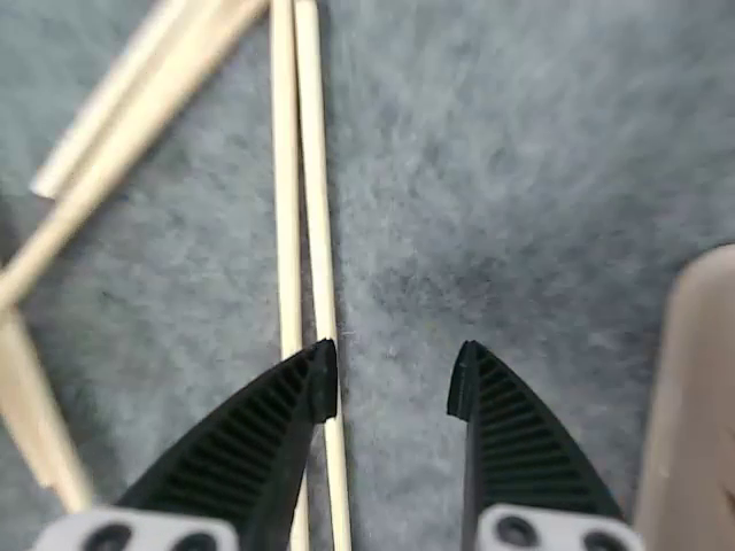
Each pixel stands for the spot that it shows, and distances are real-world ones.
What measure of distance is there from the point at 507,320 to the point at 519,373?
0.02 m

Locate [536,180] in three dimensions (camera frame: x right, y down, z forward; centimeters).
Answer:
(4.2, -2.5, 13.8)

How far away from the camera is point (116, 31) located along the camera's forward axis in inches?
4.94

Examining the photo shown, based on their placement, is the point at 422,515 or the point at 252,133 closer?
the point at 252,133

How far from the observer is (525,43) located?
130 millimetres

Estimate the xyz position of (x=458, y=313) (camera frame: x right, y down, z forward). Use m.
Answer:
(0.023, 0.011, 0.146)

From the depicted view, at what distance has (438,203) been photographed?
0.453ft

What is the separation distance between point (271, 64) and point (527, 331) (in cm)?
9.9

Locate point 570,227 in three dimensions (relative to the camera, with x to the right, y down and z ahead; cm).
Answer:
(5.2, -1.3, 14.1)

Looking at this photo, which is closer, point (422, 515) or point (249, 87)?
point (249, 87)

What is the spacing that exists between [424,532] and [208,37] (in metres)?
0.15

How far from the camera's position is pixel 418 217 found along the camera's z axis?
0.455ft

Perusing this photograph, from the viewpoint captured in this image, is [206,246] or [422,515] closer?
[206,246]

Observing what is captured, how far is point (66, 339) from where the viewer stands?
5.68 inches

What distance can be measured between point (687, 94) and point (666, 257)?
0.04 meters

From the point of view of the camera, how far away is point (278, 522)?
8.8cm

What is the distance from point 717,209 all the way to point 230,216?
5.16 inches

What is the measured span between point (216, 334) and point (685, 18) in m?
0.15

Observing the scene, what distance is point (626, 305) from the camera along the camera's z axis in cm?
14.7

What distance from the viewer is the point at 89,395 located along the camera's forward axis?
5.85 inches

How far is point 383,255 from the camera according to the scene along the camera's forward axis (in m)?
0.14
